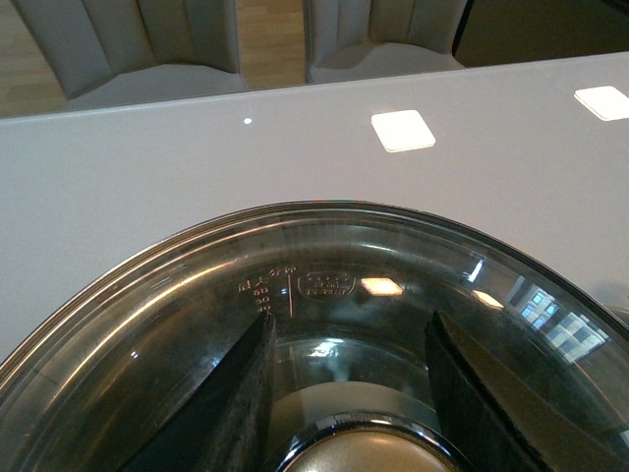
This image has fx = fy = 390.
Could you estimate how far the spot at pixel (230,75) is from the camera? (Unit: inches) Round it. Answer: ~41 inches
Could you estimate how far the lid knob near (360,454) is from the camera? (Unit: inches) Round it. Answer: ~3 inches
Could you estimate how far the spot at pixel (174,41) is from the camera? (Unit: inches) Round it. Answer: ~41 inches
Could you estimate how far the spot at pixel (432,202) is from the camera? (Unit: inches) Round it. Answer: ~15 inches
